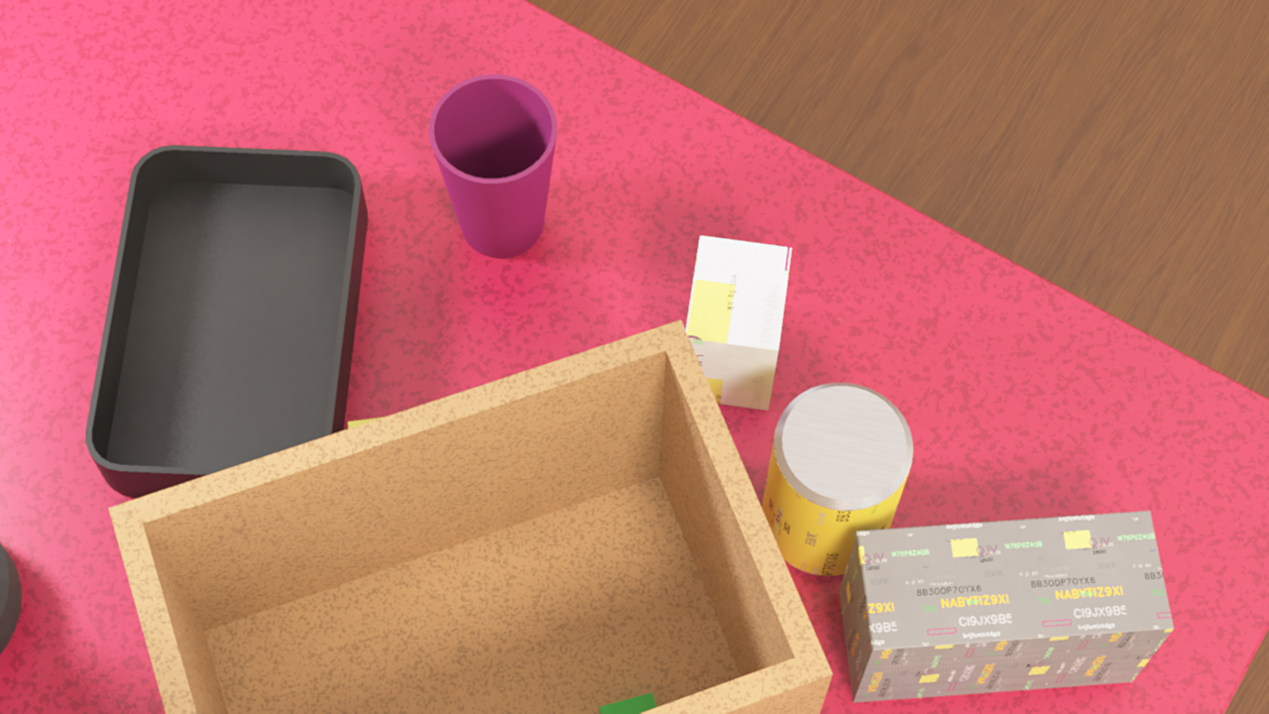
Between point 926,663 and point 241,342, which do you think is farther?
point 241,342

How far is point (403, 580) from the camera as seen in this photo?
3.799 feet

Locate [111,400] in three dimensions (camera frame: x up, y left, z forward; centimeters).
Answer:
(-2.5, 30.6, 119.4)

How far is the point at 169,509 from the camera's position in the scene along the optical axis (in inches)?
39.24

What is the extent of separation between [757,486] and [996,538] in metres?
0.167

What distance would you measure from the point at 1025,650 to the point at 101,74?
0.685 m

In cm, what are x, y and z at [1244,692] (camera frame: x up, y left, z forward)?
(-31.9, -58.0, 193.8)

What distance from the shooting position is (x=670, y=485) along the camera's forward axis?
1.158 meters

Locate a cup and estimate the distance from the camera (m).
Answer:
[495, 147], 1.235 m

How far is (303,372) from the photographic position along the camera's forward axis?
1.214 meters

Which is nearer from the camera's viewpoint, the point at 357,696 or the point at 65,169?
the point at 357,696

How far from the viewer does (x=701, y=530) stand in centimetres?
110.6

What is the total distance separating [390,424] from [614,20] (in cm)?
131.9

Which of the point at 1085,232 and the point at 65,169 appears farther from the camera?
the point at 1085,232

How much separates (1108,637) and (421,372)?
1.406 ft

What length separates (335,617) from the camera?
3.766ft

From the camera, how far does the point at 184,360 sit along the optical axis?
3.992ft

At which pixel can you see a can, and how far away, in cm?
(834, 473), 107.3 cm

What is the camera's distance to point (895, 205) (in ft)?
4.172
